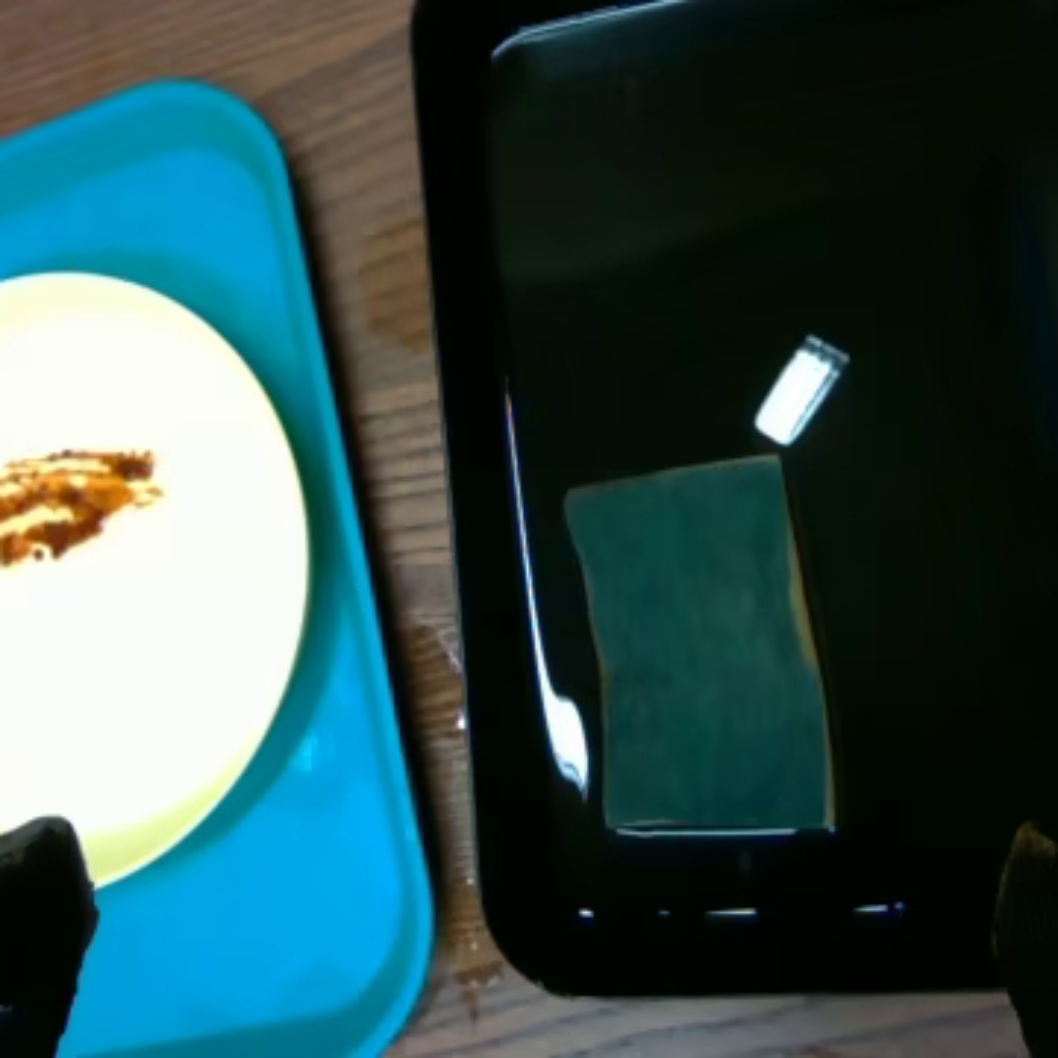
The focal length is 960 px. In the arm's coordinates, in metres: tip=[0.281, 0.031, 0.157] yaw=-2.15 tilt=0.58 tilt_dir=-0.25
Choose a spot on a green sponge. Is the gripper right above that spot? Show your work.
Green sponge: pixel (718, 765)
Where the gripper would land: (666, 729)
Error right in the image ~ 0.013 m
Error up in the image ~ -0.009 m
Image right, in the arm's axes = (cos(yaw), sin(yaw)) = (cos(-2.15), sin(-2.15)) = (-0.547, -0.837)
Image up, in the arm's axes = (-sin(yaw), cos(yaw)) = (0.837, -0.547)
Move = error right * image right + error up * image up = 0.013 * (-0.547, -0.837) + (-0.009) * (0.837, -0.547) = (-0.015, -0.006) m
New position = tip + move = (0.281, 0.031) + (-0.015, -0.006) = (0.266, 0.025) m
Length of the move = sqrt((-0.015)**2 + (-0.006)**2) = 0.016 m
Lined up (within 0.02 m)? 0.016 < 0.02, so yes
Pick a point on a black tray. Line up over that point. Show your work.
Black tray: pixel (601, 383)
Where the gripper would land: (666, 729)
Error right in the image ~ -0.019 m
Error up in the image ~ 0.094 m
Image right, in the arm's axes = (cos(yaw), sin(yaw)) = (cos(-2.15), sin(-2.15)) = (-0.547, -0.837)
Image up, in the arm's axes = (-sin(yaw), cos(yaw)) = (0.837, -0.547)
Move = error right * image right + error up * image up = -0.019 * (-0.547, -0.837) + 0.094 * (0.837, -0.547) = (0.089, -0.036) m
New position = tip + move = (0.281, 0.031) + (0.089, -0.036) = (0.370, -0.005) m
Length of the move = sqrt(0.089**2 + (-0.036)**2) = 0.096 m
Lined up already (within 0.02 m)? 0.096 >= 0.02, so no
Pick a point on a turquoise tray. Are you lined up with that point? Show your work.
Turquoise tray: pixel (268, 936)
Where the gripper would land: (666, 729)
Error right in the image ~ -0.115 m
Error up in the image ~ -0.063 m
Image right, in the arm's axes = (cos(yaw), sin(yaw)) = (cos(-2.15), sin(-2.15)) = (-0.547, -0.837)
Image up, in the arm's axes = (-sin(yaw), cos(yaw)) = (0.837, -0.547)
Move = error right * image right + error up * image up = -0.115 * (-0.547, -0.837) + (-0.063) * (0.837, -0.547) = (0.010, 0.131) m
New position = tip + move = (0.281, 0.031) + (0.010, 0.131) = (0.291, 0.162) m
Length of the move = sqrt(0.010**2 + 0.131**2) = 0.131 m
Lined up (within 0.02 m)? 0.131 >= 0.02, so no
